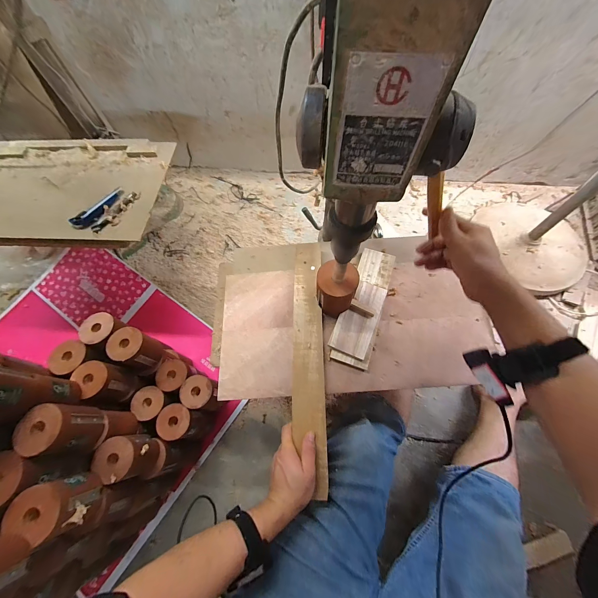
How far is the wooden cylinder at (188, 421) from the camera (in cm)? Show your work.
Endpoints: (155, 422), (214, 422)
Actual size ≈ 15.8 cm
Size in pixels = 214 − 155 = 59 px
Focal length ≈ 260 px
Distance from the camera = focal length × actual size ÷ size in pixels = 260 × 15.8 ÷ 59 = 69.6 cm
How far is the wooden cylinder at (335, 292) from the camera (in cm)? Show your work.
Endpoints: (335, 260), (335, 318)
Actual size ≈ 11.7 cm
Size in pixels = 318 − 260 = 58 px
Distance from the camera = focal length × actual size ÷ size in pixels = 260 × 11.7 ÷ 58 = 52.4 cm
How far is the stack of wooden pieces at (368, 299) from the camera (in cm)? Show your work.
Endpoints: (374, 250), (344, 364)
Actual size ≈ 25.5 cm
Size in pixels = √((374 − 344)² + (364 − 250)²) = 118 px
Distance from the camera = focal length × actual size ÷ size in pixels = 260 × 25.5 ÷ 118 = 56.2 cm
